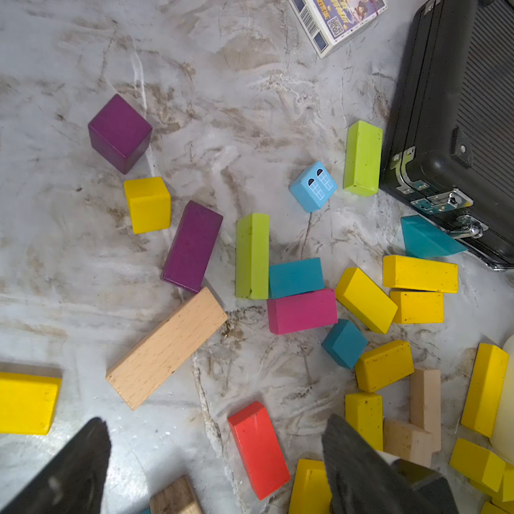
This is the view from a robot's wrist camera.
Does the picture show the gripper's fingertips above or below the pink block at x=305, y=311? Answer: below
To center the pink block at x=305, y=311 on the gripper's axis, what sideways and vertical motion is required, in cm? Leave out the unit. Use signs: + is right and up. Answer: (7.4, -5.2)
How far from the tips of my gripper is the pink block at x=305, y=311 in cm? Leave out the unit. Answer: 16.4
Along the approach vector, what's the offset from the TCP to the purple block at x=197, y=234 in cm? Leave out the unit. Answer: 13.9
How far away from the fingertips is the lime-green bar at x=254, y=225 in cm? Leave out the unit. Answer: 14.4
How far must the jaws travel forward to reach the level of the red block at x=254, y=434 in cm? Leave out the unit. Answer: 8.0
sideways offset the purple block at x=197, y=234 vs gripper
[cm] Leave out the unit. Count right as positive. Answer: -1.4
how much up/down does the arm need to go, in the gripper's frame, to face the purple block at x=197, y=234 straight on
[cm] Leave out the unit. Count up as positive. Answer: 1.2
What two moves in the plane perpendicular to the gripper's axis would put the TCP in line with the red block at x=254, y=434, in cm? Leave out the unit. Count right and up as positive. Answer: (2.9, -11.7)
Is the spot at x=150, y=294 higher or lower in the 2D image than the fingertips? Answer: higher
